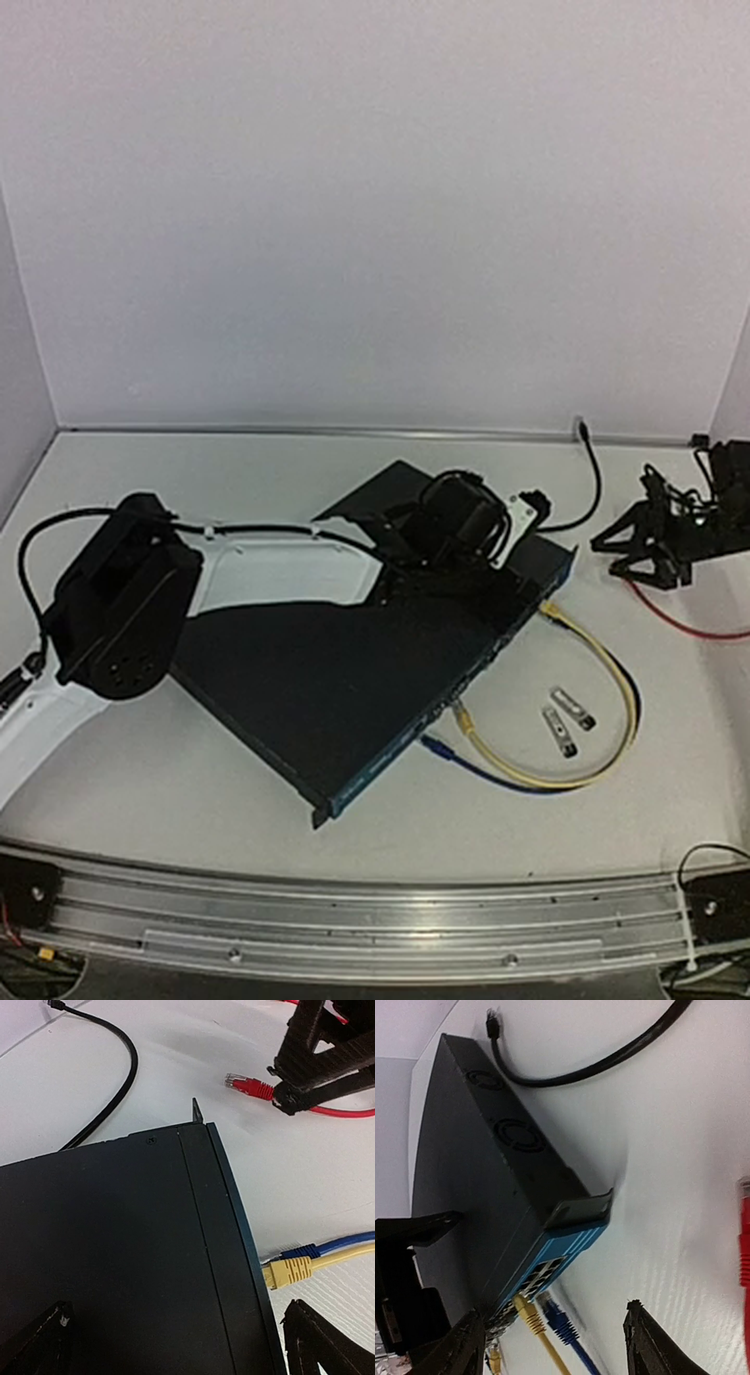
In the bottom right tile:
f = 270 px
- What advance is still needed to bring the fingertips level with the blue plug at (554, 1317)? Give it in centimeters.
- approximately 5.8 cm
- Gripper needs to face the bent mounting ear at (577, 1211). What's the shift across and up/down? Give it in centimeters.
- 1.2 cm to the right / 2.0 cm up
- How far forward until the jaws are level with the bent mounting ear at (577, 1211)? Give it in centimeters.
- approximately 5.1 cm
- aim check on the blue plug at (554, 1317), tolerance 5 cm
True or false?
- false
